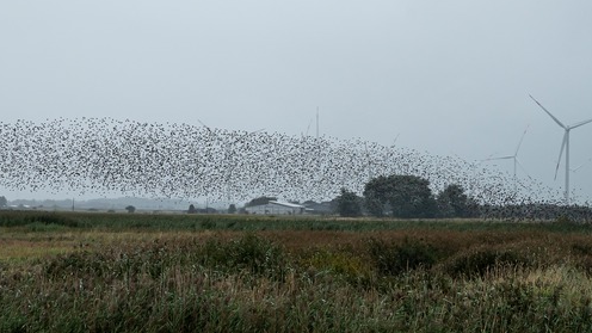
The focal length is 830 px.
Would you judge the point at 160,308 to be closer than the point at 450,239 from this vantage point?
Yes

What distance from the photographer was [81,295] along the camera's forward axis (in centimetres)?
1577

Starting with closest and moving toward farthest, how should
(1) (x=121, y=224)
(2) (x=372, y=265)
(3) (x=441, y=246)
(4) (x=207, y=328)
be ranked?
(4) (x=207, y=328) < (2) (x=372, y=265) < (3) (x=441, y=246) < (1) (x=121, y=224)

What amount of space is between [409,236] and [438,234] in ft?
12.7

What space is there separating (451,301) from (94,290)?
7064 millimetres

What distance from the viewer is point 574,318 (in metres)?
16.3

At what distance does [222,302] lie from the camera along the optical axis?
15.4 metres

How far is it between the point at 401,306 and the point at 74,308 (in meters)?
6.31

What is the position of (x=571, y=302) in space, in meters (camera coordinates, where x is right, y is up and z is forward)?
(5.66, -2.81, 17.63)

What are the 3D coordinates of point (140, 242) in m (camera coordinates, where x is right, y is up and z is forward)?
(-5.68, -2.79, 30.18)

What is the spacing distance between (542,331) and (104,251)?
13.5 m

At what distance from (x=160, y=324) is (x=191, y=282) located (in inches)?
88.1

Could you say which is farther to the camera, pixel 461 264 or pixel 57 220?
pixel 57 220

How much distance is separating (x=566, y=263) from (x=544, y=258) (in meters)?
1.18

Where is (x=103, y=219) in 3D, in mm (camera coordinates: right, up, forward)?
(-17499, -4779, 74931)

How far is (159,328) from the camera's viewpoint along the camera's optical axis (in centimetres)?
1473

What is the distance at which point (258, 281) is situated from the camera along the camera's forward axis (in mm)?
19184

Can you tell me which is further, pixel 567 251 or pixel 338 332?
pixel 567 251

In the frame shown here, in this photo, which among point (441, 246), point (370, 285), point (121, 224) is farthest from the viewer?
point (121, 224)

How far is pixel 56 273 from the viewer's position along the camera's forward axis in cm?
2085

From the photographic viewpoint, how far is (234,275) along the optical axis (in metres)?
19.3

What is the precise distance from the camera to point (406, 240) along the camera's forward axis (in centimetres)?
3355

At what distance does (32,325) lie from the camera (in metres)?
14.3
